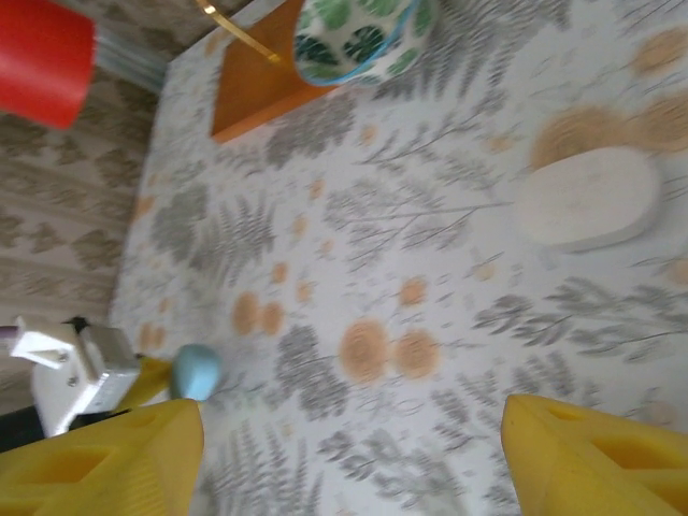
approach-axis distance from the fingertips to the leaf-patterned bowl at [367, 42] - 0.30 m
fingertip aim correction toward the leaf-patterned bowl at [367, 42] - 0.02 m to the right, 0.09 m up
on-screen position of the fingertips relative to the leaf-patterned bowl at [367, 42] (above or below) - below
